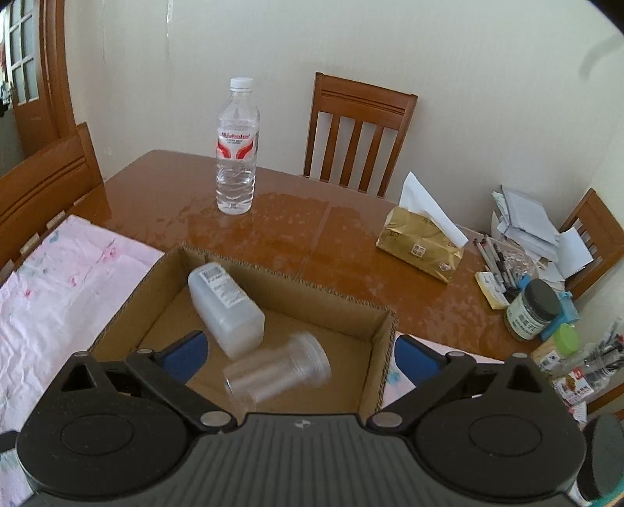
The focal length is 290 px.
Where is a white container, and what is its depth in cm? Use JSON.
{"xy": [230, 316], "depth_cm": 25.7}
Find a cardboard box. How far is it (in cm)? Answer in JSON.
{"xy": [354, 331], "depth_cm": 31.4}
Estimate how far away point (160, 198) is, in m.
0.481
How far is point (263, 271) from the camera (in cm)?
29.6
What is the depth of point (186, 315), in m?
0.313
